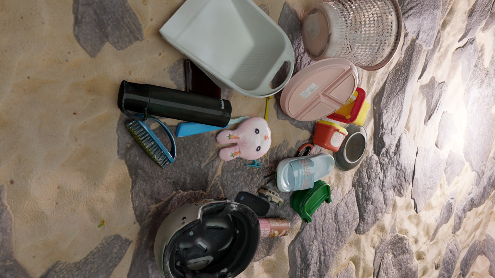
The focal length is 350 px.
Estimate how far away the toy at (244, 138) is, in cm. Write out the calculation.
Opposite edges: (216, 138), (271, 138)
Real size across the line of sight ≈ 14.7 cm
Size in the image = 271 - 216 = 55 px
Distance from the camera = focal length * real size / size in the image = 350 * 14.7 / 55 = 93.5 cm
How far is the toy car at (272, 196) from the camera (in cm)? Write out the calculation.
Opposite edges: (259, 188), (283, 203)
Real size across the line of sight ≈ 8.4 cm
Size in the image = sqrt((283 - 259)^2 + (203 - 188)^2) = 28 px
Distance from the camera = focal length * real size / size in the image = 350 * 8.4 / 28 = 105.0 cm
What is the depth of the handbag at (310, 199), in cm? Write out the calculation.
Opposite edges: (297, 213), (327, 183)
Real size across the line of sight ≈ 13.7 cm
Size in the image = sqrt((327 - 297)^2 + (213 - 183)^2) = 42 px
Distance from the camera = focal length * real size / size in the image = 350 * 13.7 / 42 = 114.2 cm
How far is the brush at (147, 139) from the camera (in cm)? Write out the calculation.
Opposite edges: (134, 119), (171, 163)
Real size across the line of sight ≈ 12.8 cm
Size in the image = sqrt((171 - 134)^2 + (163 - 119)^2) = 57 px
Distance from the camera = focal length * real size / size in the image = 350 * 12.8 / 57 = 78.6 cm
